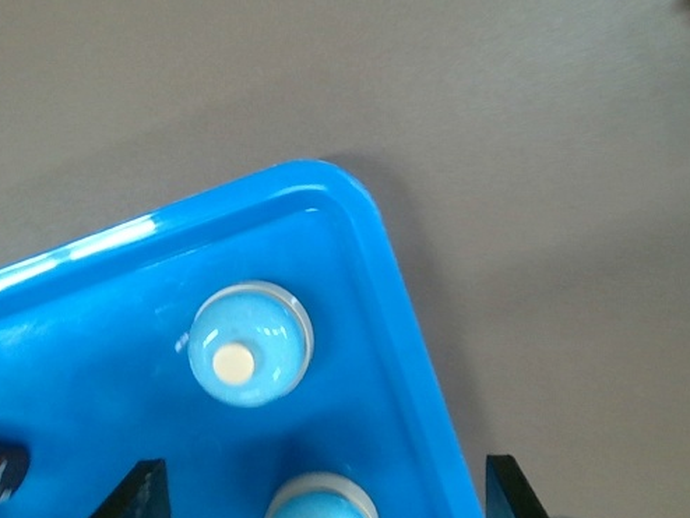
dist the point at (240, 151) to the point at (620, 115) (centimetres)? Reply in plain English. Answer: Straight-line distance, the point at (240, 151) to the point at (620, 115): 19.4 cm.
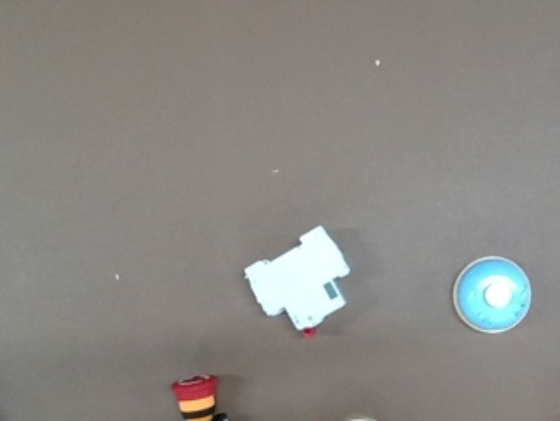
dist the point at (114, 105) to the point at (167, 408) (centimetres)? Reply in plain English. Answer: Straight-line distance, the point at (114, 105) to the point at (167, 408): 27.1 cm.
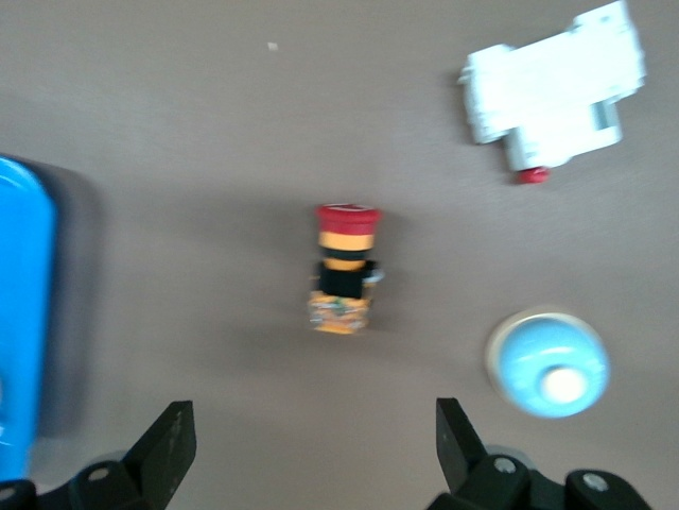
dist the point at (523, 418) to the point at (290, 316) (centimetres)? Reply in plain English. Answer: Straight-line distance, the point at (523, 418) to the point at (290, 316): 17.0 cm.
